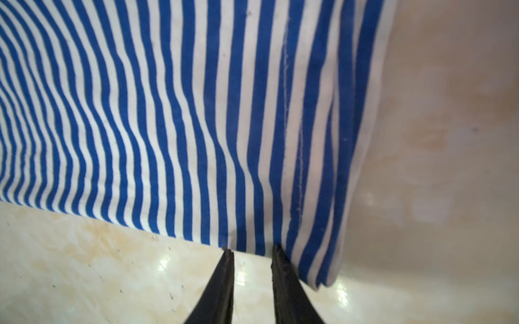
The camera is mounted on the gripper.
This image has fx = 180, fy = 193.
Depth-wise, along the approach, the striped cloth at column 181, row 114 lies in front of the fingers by 2 cm.
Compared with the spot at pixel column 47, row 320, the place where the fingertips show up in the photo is higher.
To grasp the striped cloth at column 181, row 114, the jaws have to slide left.
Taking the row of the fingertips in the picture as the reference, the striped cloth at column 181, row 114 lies above it.
